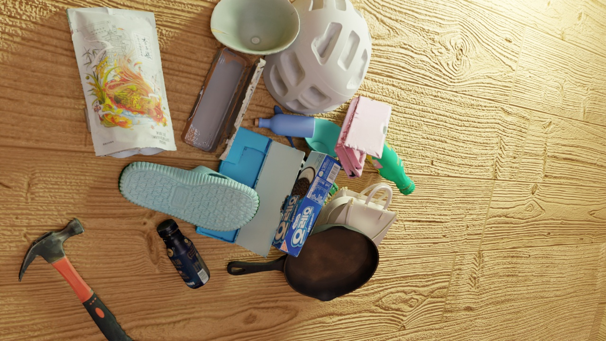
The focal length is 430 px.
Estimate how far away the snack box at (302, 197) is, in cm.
93.6
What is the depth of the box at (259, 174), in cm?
93.7
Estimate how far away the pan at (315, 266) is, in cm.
102.8
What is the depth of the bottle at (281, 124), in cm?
95.8
